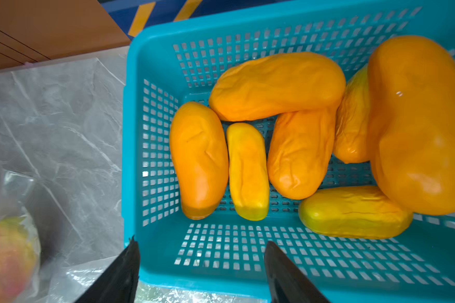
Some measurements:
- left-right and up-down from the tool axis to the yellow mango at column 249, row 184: Right by 5.8 cm and down by 4.4 cm
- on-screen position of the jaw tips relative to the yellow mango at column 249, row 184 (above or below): Below
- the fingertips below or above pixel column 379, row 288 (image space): Above
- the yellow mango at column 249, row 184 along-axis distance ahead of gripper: 11.6 cm
